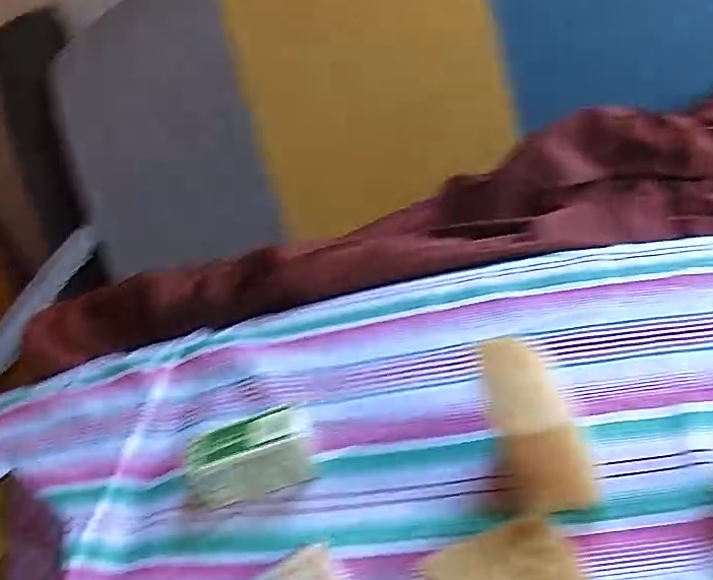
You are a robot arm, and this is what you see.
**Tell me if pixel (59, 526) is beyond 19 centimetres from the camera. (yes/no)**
Yes.

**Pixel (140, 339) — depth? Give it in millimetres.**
Close to 624 millimetres.

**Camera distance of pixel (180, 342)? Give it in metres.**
It's roughly 0.508 metres from the lens.

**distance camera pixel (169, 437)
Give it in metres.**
About 0.413 metres from the camera.

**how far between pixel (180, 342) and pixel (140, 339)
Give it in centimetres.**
That's roughly 14.0 centimetres.

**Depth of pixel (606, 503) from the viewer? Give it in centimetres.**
24.8 centimetres, roughly.

